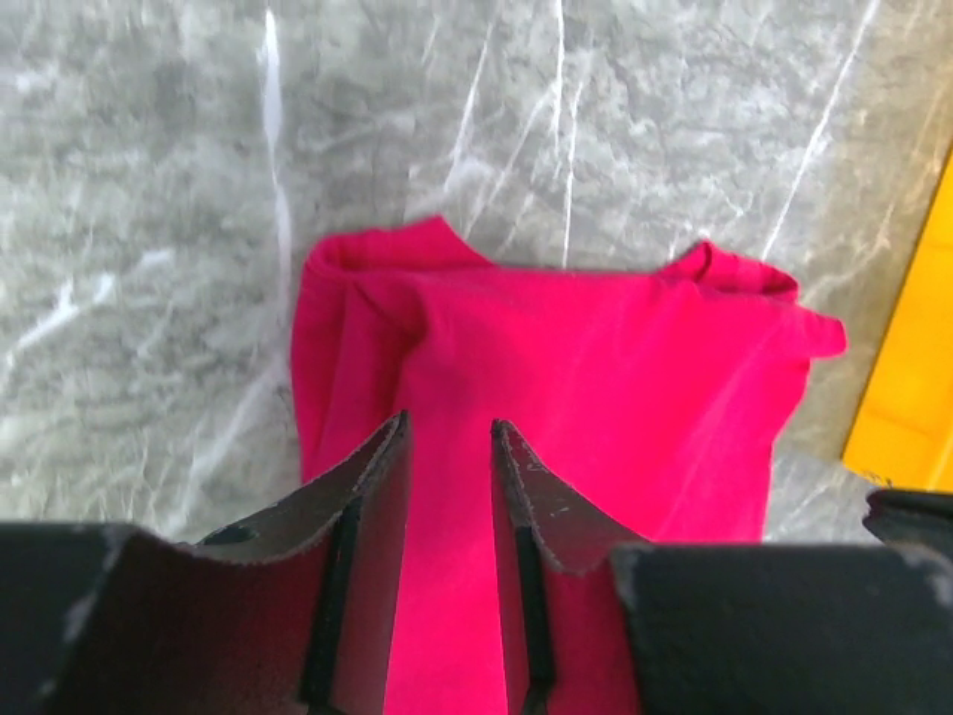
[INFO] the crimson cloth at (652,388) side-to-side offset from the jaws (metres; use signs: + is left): -0.08
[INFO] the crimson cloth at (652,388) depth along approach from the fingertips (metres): 0.07
